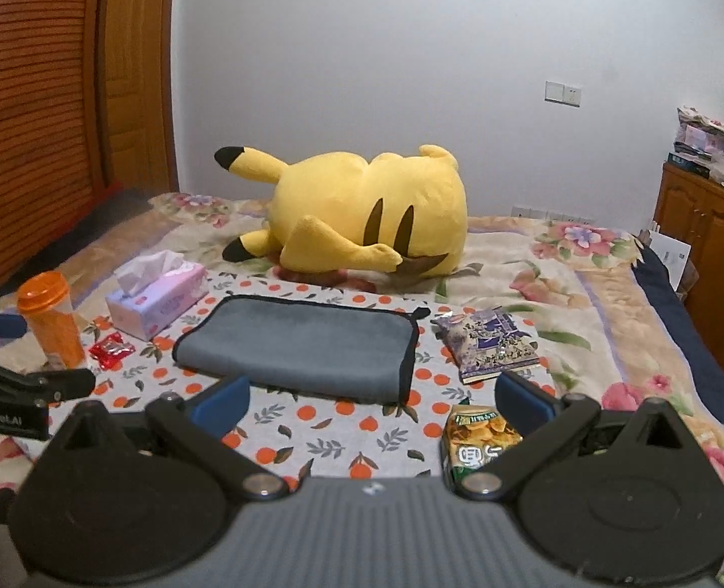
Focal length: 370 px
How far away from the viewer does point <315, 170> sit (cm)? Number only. 67.4
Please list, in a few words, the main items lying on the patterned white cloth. Tissue box, orange-lidded container, red wrapper, grey mat, snack packets
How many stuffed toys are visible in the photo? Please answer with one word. One
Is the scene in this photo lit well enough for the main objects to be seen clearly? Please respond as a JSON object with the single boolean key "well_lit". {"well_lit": true}
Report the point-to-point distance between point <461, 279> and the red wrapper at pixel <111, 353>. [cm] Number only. 62.4
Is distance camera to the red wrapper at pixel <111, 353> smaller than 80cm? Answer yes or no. yes
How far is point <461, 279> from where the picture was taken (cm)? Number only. 71.1
